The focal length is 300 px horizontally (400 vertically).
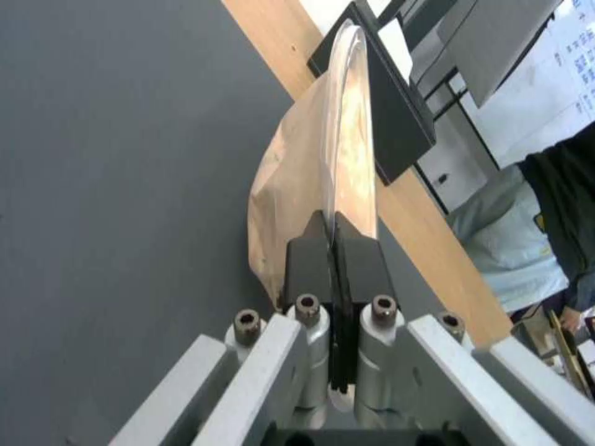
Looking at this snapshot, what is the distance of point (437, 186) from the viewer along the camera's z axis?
2.647 m

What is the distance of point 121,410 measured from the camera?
0.415 ft

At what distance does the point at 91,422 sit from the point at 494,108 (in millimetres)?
2578

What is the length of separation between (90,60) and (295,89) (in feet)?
0.823

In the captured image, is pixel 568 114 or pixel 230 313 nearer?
pixel 230 313

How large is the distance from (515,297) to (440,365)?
120.2 cm

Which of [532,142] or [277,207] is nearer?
[277,207]

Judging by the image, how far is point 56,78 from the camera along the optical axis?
0.164 metres

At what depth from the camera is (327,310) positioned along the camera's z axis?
10.4cm

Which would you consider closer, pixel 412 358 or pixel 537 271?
pixel 412 358

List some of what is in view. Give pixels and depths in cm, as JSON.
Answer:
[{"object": "mat", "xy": [124, 154], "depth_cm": 17.6}]

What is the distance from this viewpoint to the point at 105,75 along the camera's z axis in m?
0.187

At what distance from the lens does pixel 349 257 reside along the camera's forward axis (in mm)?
123

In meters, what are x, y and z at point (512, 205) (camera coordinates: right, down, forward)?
(0.717, -0.043, 0.990)

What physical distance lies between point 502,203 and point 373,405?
1155 millimetres

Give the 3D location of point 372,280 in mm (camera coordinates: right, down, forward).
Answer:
(28, 16, 113)

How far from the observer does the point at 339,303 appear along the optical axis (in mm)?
111

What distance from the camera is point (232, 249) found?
20.7cm
